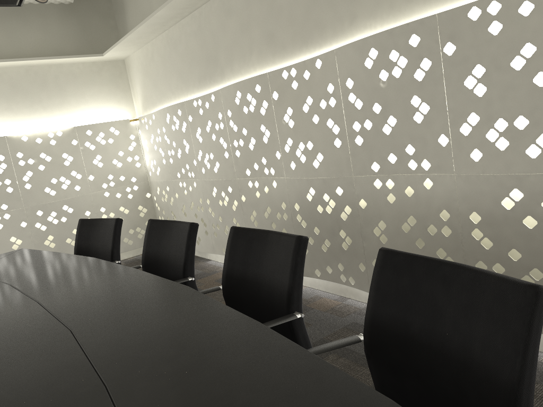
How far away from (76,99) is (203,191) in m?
1.76

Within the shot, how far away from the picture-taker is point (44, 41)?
4423mm

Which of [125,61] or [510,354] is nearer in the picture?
[510,354]

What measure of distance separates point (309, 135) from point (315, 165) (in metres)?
0.21

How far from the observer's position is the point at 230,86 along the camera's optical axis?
3.18 metres

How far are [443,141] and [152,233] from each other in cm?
138

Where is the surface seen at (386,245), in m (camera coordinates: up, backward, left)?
(-0.21, -2.38, -0.58)

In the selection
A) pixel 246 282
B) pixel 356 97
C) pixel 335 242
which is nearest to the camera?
pixel 246 282

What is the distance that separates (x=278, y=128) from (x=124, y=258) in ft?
9.11

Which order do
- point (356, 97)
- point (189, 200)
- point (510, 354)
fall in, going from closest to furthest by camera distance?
point (510, 354)
point (356, 97)
point (189, 200)

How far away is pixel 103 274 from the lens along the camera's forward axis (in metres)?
1.76

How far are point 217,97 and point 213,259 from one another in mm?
1521

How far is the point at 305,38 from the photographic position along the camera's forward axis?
2612 mm

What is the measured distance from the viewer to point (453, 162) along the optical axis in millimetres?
1964

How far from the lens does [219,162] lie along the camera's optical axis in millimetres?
3569

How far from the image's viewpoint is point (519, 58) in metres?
1.72

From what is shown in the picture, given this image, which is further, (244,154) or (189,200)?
(189,200)

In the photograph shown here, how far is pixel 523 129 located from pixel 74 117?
410 cm

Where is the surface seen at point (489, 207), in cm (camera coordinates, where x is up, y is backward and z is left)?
(-2, -187, -87)

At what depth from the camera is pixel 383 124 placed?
2225 millimetres

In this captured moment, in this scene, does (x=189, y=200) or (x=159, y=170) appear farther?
(x=159, y=170)

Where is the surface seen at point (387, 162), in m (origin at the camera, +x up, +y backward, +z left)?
(0.20, -2.28, -0.56)

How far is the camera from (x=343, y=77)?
2.35 metres
